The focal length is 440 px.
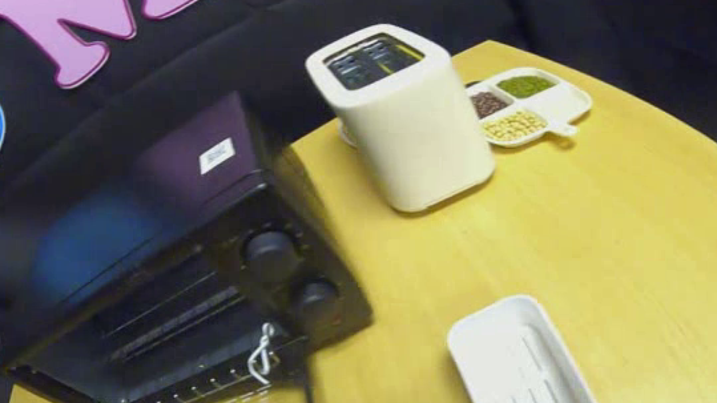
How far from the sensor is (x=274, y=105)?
0.79 meters

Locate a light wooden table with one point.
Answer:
(652, 271)

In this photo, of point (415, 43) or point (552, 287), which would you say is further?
point (415, 43)

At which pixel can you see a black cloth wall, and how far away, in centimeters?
(293, 32), 73.8 centimeters

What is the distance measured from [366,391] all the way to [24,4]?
0.85 meters

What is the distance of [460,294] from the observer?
0.36 metres

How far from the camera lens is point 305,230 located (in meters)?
0.28

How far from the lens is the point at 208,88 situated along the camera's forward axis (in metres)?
0.73

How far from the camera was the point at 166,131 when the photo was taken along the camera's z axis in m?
0.74

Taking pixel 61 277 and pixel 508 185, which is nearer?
pixel 61 277

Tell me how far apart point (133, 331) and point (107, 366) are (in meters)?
0.06

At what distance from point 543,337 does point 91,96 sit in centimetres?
78.1

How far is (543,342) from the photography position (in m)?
0.27

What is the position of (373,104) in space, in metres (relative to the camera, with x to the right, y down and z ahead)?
(0.015, -0.094, 0.361)

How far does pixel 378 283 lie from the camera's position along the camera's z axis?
41.3 cm

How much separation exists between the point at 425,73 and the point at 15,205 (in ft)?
2.59

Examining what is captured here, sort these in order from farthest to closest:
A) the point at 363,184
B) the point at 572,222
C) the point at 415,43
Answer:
the point at 363,184 > the point at 415,43 > the point at 572,222

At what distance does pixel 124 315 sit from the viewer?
0.43m

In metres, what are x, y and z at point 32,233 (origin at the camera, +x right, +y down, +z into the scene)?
(-0.646, 0.043, 0.699)
